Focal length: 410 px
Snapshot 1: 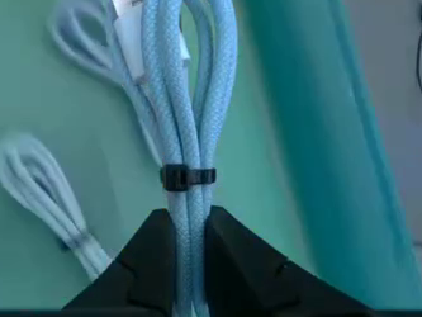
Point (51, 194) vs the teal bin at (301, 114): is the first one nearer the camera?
Yep
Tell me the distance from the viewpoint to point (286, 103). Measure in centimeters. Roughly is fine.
24
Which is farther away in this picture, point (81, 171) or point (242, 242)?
point (81, 171)
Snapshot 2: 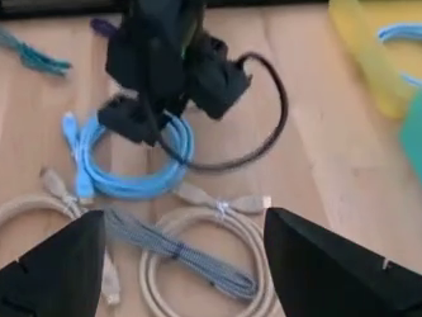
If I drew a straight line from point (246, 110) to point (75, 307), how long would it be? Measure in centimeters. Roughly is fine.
49
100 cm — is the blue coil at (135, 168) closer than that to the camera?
Yep
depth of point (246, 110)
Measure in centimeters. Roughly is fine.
55
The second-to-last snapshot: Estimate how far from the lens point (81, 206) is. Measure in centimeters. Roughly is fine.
18
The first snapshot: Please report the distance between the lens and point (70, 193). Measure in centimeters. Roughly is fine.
17
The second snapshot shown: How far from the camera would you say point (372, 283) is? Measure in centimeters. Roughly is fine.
7
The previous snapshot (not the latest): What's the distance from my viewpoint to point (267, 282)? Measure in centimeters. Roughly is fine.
7
